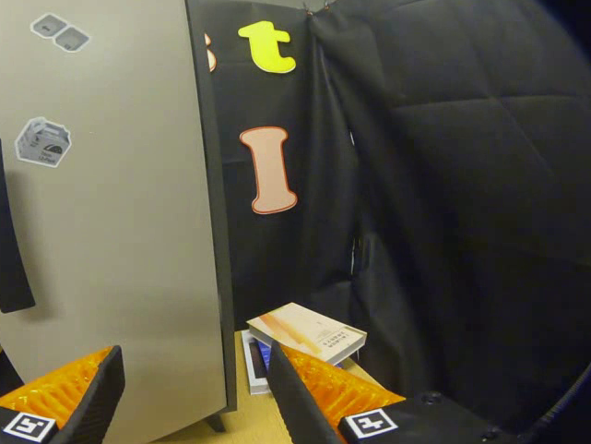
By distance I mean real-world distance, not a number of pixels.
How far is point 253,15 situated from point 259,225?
3.221 feet

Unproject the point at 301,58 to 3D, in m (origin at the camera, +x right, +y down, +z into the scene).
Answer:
(0.086, -0.738, 1.038)

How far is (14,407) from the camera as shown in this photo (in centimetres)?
4.4

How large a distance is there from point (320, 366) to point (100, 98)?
0.27 meters

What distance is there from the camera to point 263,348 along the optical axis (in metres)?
0.65

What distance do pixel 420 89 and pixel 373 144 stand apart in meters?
0.29

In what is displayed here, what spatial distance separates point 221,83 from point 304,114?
330mm

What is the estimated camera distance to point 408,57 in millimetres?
715

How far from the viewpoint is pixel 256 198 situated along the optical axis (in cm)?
89.4

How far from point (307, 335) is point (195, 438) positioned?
1.159 feet

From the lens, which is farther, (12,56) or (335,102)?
(335,102)

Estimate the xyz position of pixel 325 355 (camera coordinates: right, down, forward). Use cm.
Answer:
(8.5, 31.1, 56.5)

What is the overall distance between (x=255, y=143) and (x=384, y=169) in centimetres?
43.4

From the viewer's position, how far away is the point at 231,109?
33.35 inches

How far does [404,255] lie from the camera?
0.93 m

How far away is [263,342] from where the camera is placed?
662 millimetres

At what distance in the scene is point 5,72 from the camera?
0.12m

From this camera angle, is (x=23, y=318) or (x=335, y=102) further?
(x=335, y=102)

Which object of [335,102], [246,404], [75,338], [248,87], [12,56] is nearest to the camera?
[12,56]

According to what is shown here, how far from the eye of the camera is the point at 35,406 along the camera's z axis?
0.05m

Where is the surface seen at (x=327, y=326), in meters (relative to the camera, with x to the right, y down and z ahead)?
(0.094, 0.281, 0.682)

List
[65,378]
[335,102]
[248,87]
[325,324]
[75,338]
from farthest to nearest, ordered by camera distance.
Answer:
[335,102], [248,87], [325,324], [75,338], [65,378]

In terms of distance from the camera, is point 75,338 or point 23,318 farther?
point 75,338
